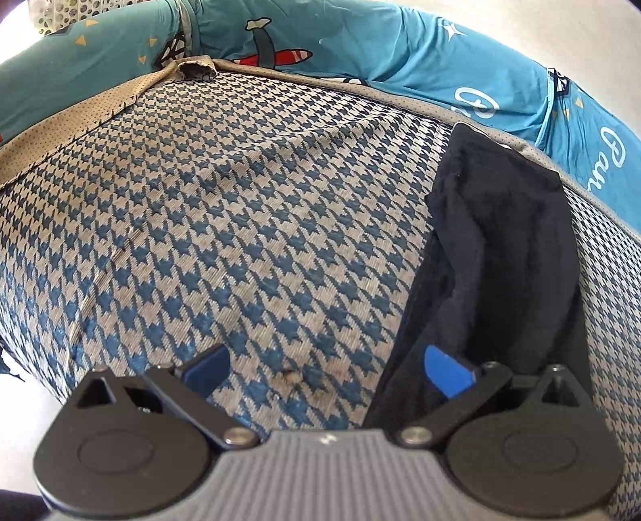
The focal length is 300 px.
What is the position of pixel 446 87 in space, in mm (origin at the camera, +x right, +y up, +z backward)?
(204, 288, -404)

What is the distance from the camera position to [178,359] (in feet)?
0.514

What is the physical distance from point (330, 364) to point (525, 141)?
0.474 m

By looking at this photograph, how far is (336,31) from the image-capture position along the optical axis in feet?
1.319

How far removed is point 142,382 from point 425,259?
0.208 m

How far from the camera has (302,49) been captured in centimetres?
43.3

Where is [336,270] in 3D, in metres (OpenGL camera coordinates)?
(0.011, -0.007, -0.214)

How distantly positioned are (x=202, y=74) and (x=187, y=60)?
94 millimetres

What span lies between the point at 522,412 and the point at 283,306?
153 mm

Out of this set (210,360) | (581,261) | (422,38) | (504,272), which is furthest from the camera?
(422,38)

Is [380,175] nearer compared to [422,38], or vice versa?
[380,175]

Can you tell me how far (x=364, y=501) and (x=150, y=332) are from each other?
16.6 cm

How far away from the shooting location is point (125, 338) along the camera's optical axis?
0.157 m

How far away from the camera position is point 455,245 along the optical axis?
230 mm

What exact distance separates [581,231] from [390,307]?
0.352 m

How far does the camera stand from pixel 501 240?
24.9cm

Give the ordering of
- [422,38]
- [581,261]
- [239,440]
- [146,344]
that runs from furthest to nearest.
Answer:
[422,38] > [581,261] > [146,344] > [239,440]

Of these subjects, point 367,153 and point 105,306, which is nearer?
point 105,306

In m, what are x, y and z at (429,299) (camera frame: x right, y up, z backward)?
(0.076, -0.027, -0.200)

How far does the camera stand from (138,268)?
0.186 metres

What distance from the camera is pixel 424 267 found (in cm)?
22.1

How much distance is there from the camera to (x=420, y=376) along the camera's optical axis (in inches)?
6.35

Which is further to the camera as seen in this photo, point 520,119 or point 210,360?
point 520,119
